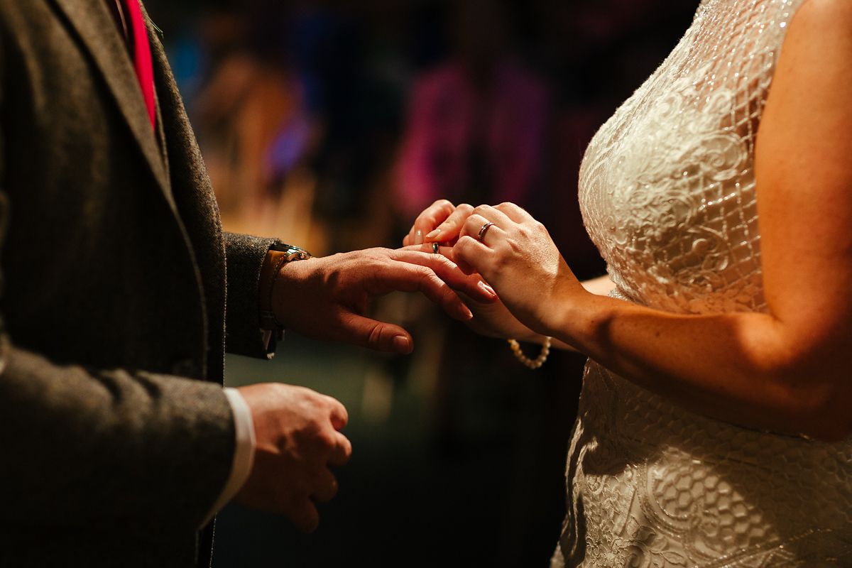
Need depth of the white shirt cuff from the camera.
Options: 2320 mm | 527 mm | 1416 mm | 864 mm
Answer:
864 mm
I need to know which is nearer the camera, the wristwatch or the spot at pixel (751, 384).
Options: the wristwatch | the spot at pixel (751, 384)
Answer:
the spot at pixel (751, 384)
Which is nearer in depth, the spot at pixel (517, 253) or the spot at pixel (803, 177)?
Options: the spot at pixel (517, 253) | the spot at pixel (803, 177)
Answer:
the spot at pixel (803, 177)
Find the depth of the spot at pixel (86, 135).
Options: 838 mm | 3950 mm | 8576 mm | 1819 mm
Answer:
838 mm
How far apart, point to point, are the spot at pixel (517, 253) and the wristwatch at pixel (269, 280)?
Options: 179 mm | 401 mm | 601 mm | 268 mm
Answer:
268 mm
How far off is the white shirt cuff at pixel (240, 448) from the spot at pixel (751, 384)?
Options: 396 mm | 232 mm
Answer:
396 mm
